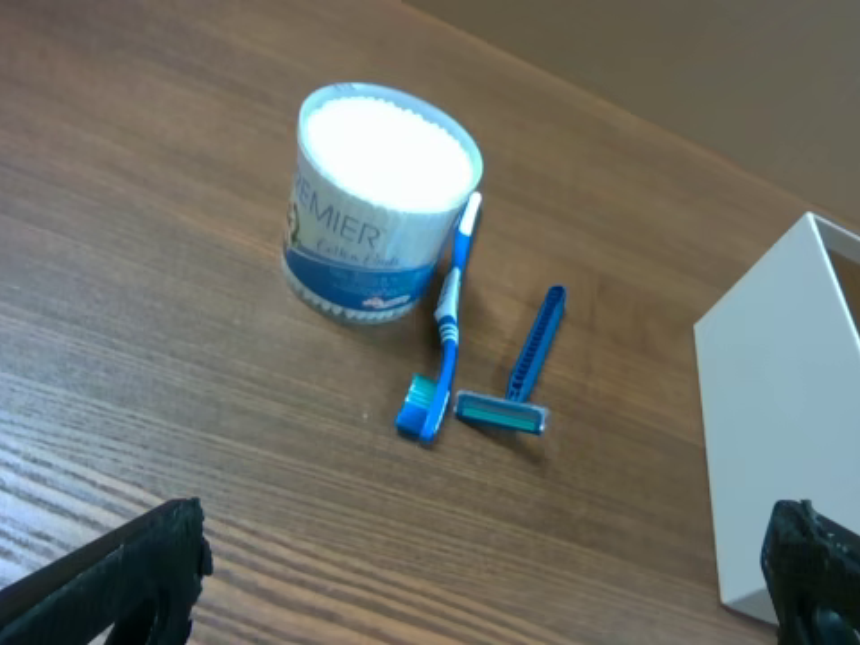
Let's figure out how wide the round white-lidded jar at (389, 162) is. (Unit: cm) 7.0 centimeters.
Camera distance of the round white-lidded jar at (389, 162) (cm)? 24.7 centimeters.
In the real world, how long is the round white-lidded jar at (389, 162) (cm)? 10.8 centimeters.
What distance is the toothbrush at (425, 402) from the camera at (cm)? 25.9 centimeters.
